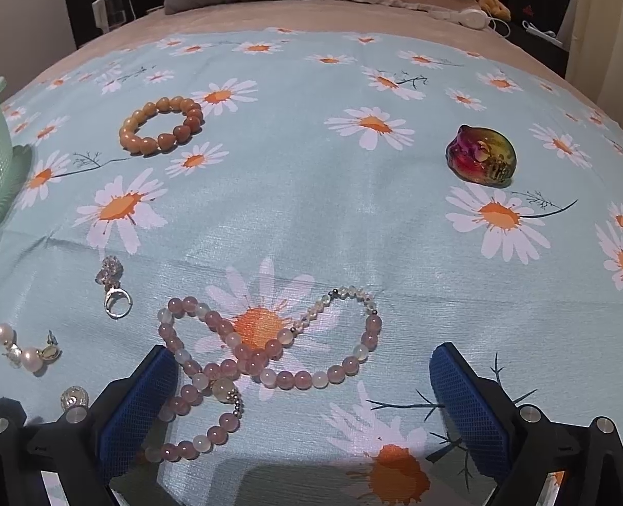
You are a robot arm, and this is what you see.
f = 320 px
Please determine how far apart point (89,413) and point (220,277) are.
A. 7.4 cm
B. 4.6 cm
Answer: A
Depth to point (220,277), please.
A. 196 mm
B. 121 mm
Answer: B
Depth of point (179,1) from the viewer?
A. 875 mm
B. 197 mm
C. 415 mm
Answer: A
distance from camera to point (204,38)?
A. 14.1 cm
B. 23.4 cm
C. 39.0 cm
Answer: C
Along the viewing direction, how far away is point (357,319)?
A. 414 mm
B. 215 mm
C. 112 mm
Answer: C
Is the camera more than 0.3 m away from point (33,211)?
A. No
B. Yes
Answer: A
